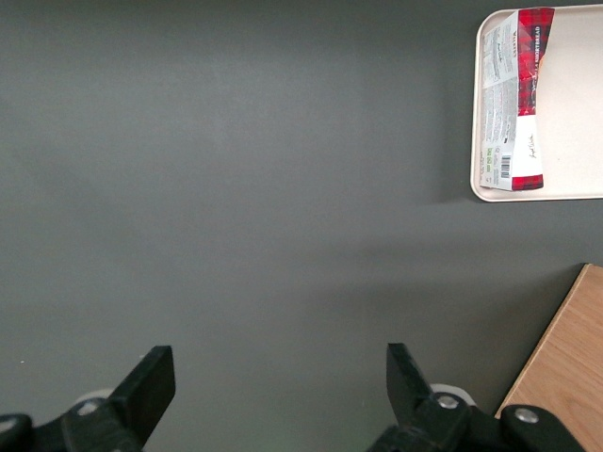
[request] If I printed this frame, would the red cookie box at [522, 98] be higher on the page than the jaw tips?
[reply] yes
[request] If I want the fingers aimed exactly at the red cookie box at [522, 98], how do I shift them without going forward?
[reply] 272 mm right and 163 mm up
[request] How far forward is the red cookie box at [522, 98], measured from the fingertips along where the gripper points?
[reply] 296 mm
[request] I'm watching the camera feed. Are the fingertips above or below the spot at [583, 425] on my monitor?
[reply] above
